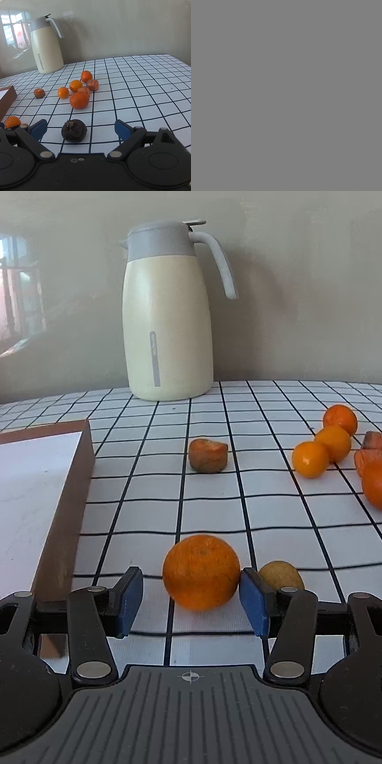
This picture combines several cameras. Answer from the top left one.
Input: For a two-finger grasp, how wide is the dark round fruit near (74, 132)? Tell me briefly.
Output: About 41 mm across.
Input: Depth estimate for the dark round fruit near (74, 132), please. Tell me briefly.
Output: Somewhere near 180 mm.
